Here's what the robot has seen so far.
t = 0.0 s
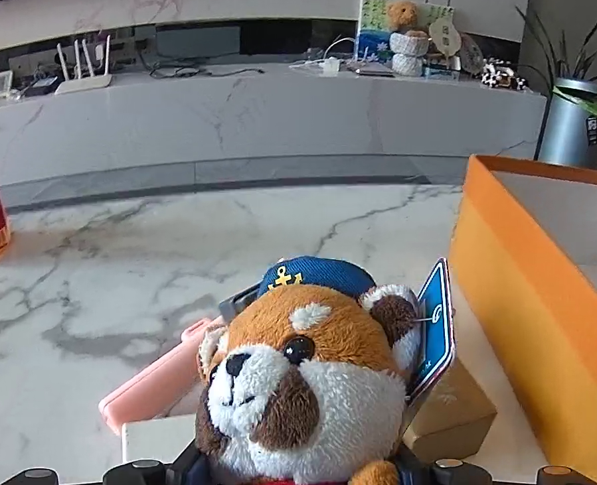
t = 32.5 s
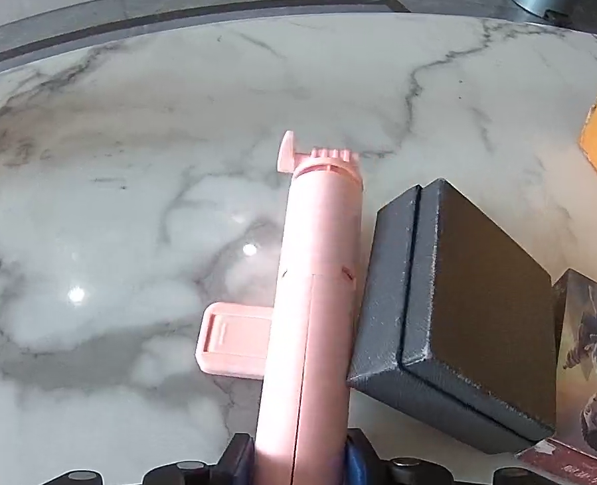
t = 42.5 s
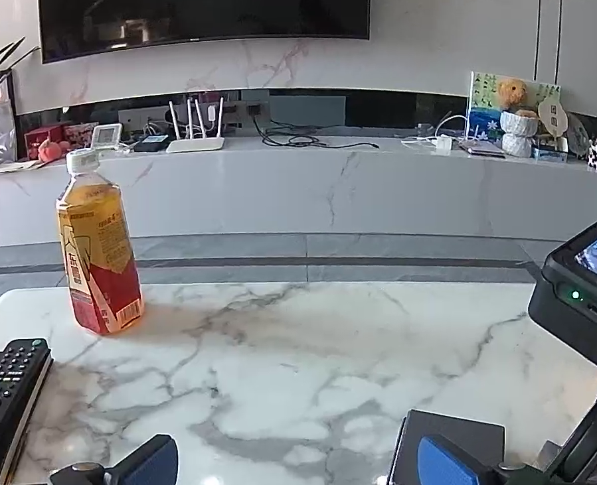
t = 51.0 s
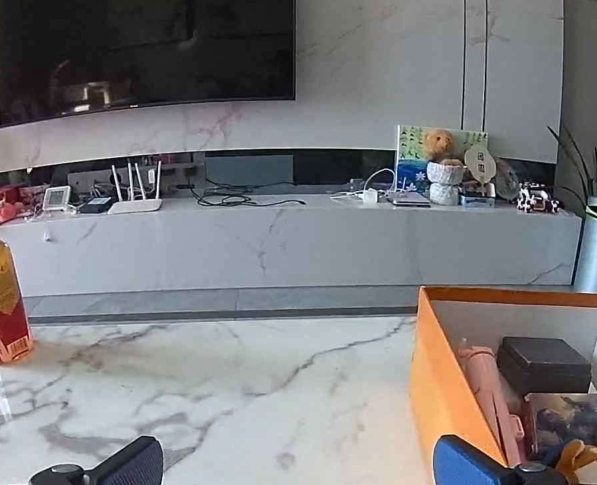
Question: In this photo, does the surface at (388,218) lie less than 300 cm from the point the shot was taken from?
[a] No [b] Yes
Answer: b

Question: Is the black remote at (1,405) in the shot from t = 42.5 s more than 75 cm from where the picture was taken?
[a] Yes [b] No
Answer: b

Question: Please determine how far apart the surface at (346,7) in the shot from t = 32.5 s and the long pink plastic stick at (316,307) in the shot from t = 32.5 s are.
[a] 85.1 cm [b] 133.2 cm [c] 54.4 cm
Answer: b

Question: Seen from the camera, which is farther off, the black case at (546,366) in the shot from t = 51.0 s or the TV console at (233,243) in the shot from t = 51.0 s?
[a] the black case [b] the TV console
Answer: b

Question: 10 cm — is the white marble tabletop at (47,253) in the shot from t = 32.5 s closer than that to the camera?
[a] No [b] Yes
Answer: a

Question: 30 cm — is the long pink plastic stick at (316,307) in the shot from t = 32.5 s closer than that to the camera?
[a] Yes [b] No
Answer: a

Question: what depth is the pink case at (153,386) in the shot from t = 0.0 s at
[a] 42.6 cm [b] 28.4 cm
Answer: b

